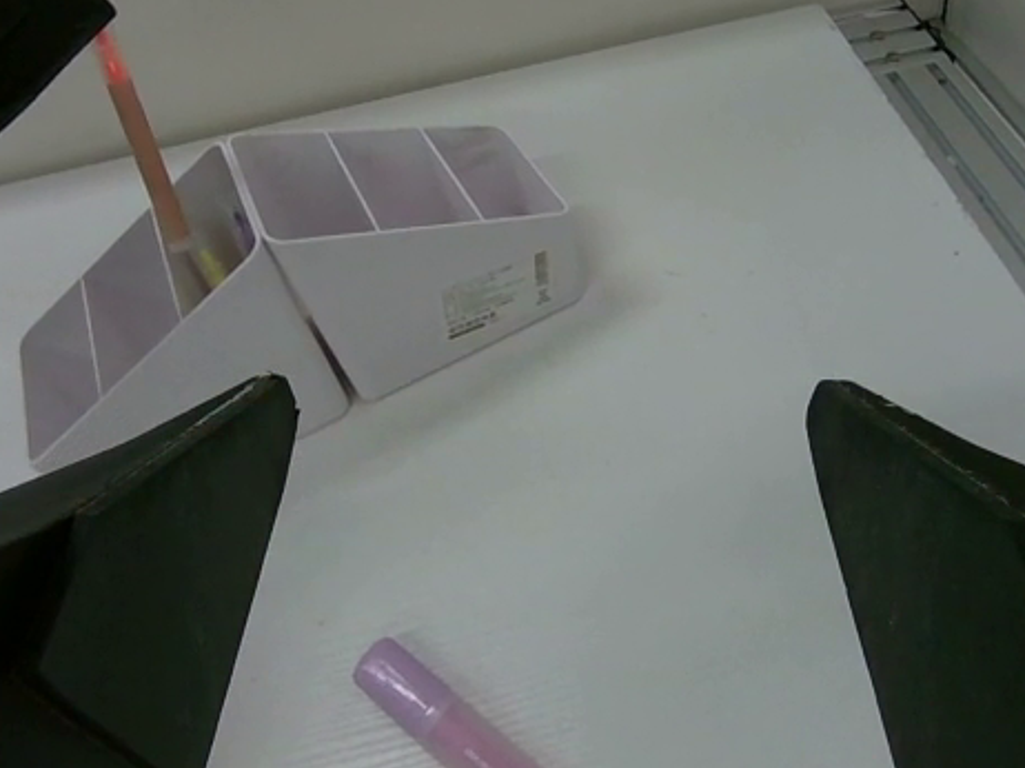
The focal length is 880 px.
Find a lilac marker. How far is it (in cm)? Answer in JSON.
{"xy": [435, 718], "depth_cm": 35.5}
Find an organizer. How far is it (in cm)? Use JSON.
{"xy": [132, 374], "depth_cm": 39.5}
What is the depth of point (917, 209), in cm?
51.8
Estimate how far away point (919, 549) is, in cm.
10.4
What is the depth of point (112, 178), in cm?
66.7
